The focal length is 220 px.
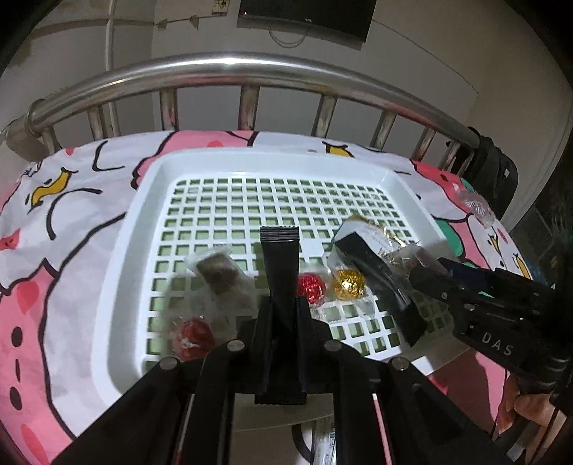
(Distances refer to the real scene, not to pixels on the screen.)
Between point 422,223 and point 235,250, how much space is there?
211 millimetres

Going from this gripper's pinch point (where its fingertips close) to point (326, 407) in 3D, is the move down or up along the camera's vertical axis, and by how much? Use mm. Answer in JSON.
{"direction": "down", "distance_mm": 48}

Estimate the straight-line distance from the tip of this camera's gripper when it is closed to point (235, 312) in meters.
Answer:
0.03

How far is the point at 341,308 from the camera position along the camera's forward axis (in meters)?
0.15

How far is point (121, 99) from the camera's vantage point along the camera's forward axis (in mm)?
220

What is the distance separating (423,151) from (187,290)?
0.57m

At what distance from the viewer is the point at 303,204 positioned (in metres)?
0.22

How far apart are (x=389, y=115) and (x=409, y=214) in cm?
25.8

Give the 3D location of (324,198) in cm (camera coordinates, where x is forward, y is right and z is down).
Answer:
(23.7, 4.6, -5.4)

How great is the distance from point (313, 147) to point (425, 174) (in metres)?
0.25

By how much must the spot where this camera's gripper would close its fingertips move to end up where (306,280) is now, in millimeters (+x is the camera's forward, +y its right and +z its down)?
(14, 16, -13)

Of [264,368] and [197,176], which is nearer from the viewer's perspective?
[264,368]

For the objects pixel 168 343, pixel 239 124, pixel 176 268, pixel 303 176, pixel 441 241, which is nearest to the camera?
pixel 168 343

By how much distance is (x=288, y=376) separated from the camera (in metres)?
0.09

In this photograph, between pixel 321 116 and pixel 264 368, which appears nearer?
pixel 264 368

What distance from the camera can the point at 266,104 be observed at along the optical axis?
314 millimetres

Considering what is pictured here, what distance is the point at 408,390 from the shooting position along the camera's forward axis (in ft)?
0.17

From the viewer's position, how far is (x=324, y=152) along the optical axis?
0.34 m

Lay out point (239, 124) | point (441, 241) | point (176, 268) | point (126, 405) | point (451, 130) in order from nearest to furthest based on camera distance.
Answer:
point (126, 405)
point (176, 268)
point (441, 241)
point (239, 124)
point (451, 130)

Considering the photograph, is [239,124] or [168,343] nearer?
[168,343]

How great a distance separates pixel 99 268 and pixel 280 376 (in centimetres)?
17.3

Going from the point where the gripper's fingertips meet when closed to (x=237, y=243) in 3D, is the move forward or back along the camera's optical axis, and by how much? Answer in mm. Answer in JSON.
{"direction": "forward", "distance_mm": 48}

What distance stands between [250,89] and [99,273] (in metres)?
0.32

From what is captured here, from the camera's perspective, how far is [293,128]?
1.185ft

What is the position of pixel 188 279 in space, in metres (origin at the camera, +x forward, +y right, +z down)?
(0.150, -0.069, 0.024)

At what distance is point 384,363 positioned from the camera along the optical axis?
0.07 metres

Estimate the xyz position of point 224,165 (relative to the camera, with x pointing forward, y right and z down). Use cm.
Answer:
(23.1, -6.6, -9.2)
